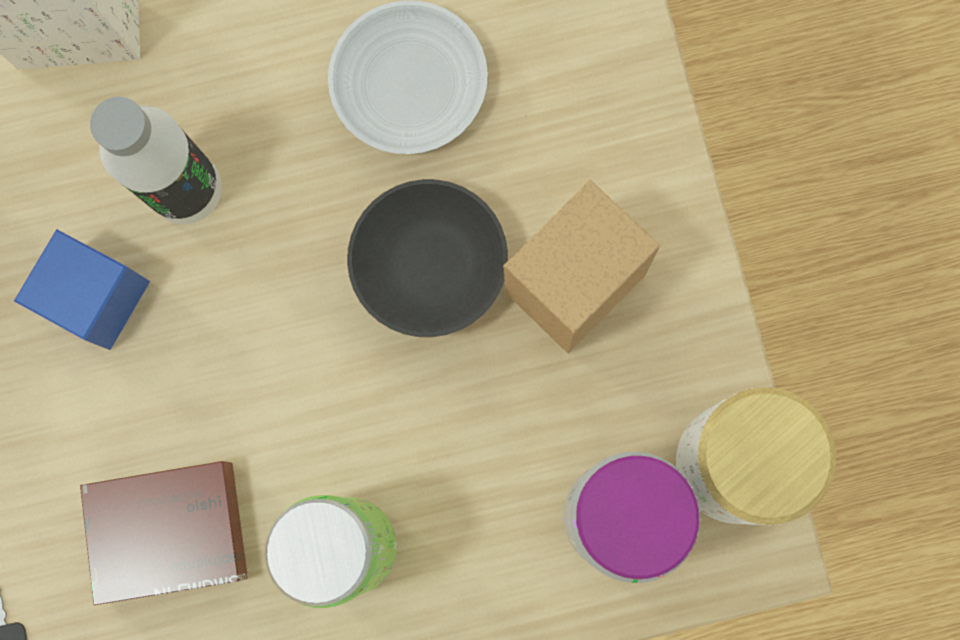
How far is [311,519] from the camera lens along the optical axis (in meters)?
0.669

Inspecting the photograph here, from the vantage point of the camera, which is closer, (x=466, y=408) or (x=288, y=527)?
(x=288, y=527)

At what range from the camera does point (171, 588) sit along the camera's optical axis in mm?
765

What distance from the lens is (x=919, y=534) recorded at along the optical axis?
1545 mm

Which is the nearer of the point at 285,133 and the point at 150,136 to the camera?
the point at 150,136

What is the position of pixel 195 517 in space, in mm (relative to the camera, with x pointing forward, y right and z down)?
(771, -172, 119)

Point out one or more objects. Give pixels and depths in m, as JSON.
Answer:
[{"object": "bottle", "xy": [155, 160], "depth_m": 0.718}, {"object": "can", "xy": [758, 457], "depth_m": 0.683}]

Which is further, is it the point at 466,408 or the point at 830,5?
the point at 830,5

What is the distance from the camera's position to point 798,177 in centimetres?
161.7

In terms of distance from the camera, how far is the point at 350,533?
0.668 metres

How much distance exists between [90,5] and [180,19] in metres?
0.100

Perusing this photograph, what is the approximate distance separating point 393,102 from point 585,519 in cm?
32.3

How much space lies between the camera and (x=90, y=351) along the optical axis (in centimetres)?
81.7

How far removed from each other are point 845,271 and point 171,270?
39.97 inches

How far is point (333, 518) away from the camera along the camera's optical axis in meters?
0.669

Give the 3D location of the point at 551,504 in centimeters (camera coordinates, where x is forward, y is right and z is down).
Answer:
(79.2, 4.4, 11.5)

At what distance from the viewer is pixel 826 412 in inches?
61.86

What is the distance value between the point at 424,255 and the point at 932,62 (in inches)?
41.89
